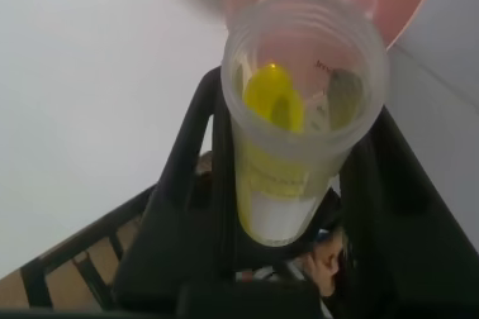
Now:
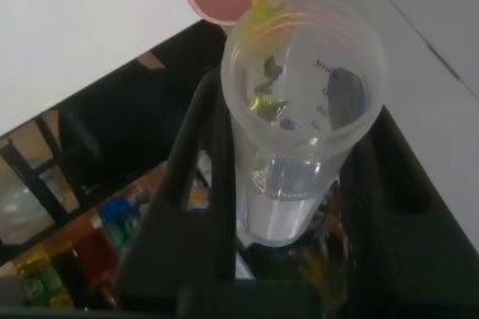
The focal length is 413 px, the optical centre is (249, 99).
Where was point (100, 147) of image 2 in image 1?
hidden
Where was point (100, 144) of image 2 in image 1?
hidden
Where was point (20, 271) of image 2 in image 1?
out of view
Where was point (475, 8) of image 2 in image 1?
out of view
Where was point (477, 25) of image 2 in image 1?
out of view
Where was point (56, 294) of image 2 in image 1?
out of view
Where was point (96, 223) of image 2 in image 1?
out of view
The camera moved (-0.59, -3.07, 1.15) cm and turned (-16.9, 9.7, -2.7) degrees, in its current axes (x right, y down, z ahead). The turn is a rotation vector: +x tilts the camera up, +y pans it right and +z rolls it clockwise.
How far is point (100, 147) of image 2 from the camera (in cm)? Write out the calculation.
Match in image 1: hidden, so can't triangulate
Depth ≈ 88.5 cm
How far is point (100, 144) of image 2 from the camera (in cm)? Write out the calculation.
Match in image 1: hidden, so can't triangulate
Depth ≈ 88.5 cm
